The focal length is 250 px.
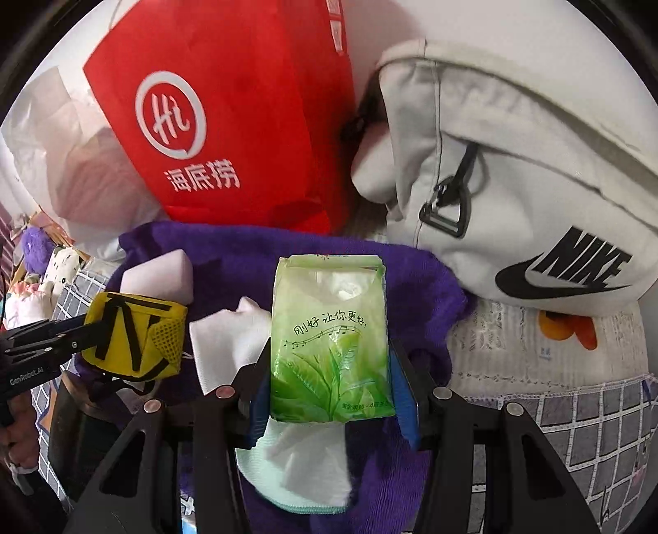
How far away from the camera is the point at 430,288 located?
0.510 ft

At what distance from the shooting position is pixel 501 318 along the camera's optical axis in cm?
17.4

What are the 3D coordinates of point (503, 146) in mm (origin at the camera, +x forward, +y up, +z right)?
(101, 73, 92)

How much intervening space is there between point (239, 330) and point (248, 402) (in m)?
0.05

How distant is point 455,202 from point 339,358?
0.387 feet

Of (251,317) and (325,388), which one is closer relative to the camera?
(325,388)

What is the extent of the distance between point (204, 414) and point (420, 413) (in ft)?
0.22

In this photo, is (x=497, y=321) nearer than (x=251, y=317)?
No

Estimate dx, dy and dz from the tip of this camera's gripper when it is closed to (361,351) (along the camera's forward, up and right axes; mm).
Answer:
(-31, 8, 10)

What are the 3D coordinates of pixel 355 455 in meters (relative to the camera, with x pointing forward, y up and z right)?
(0.121, -0.103, 0.012)

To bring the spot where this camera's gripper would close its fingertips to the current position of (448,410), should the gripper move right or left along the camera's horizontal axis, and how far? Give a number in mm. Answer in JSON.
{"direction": "right", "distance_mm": 34}

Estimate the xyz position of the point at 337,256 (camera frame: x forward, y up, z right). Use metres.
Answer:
(0.118, 0.011, 0.001)

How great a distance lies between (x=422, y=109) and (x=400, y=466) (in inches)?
7.89

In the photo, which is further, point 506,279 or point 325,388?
point 506,279

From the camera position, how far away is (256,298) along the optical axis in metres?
0.21

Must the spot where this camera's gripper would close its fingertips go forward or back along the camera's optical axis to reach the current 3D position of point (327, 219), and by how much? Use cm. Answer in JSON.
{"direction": "forward", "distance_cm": 7.3}

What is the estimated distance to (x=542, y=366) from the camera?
142mm

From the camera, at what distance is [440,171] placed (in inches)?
5.50

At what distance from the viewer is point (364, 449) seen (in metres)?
0.12

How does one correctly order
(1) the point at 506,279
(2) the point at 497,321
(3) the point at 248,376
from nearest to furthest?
(3) the point at 248,376 < (1) the point at 506,279 < (2) the point at 497,321

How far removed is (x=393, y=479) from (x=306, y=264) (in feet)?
0.40

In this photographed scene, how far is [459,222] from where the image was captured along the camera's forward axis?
144 mm

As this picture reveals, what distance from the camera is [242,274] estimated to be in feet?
0.73

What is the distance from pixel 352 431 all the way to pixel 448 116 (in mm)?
194

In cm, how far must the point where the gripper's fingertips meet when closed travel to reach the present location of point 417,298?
6.4

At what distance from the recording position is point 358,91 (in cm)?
18.3

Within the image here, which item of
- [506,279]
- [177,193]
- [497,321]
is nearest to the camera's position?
[506,279]
